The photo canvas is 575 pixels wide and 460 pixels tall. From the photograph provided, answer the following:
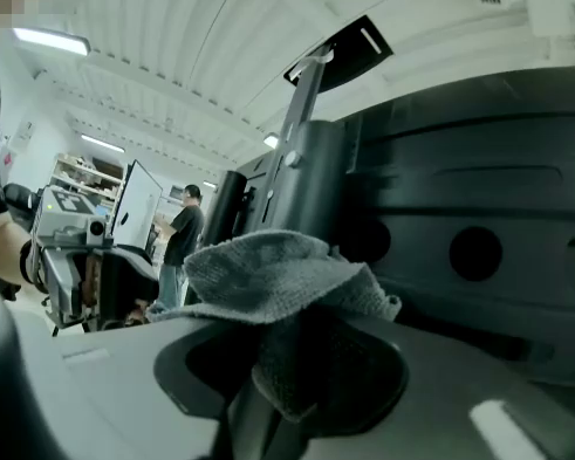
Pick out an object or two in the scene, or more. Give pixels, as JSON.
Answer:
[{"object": "grey cloth", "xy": [267, 274]}]

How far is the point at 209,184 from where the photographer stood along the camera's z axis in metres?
4.228

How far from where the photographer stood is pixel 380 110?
25.6 centimetres

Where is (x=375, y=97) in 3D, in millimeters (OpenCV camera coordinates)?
(757, -1111, 1187)

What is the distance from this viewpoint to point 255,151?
115.11 inches

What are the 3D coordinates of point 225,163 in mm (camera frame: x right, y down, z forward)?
(-1351, -1440, 3560)

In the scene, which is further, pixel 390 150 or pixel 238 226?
pixel 238 226

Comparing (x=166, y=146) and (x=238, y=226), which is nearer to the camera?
(x=238, y=226)

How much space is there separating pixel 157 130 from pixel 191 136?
2.381ft

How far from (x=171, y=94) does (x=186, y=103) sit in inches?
8.78

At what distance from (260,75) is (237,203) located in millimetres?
1791

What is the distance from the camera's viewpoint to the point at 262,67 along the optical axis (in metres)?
1.246

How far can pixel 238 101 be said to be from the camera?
1759 mm

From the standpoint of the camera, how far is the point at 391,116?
231 millimetres

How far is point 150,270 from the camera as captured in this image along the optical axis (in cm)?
16.2

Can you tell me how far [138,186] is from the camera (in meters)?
1.214

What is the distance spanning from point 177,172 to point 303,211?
5.366 metres
